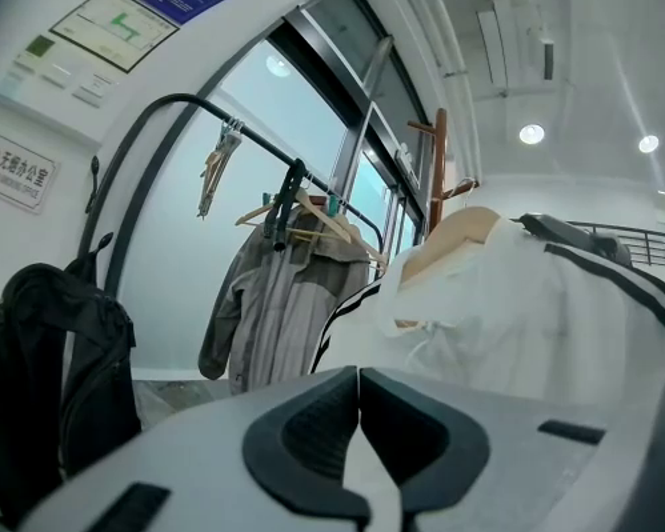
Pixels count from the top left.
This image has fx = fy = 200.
Input: Say whether pixel (423, 102) sits closer to the lens than pixel (351, 282) does.
Output: no
Input: Say whether pixel (193, 207) sits closer to the lens than pixel (484, 115) does.
Output: yes
Input: Say whether pixel (396, 212) sits closer to the lens than pixel (473, 126) does.
Output: yes
Input: Camera distance of pixel (396, 400)? [m] Tell me briefly.
Output: The camera is 0.07 m from pixel (396, 400).
Input: how far away is pixel (484, 115) from pixel (396, 212)
[m] Tell me briefly.
Output: ~3.30 m
Input: How far is pixel (423, 102) from pixel (351, 282)? [m] Tell me briefly.
Output: The distance is about 3.71 m.
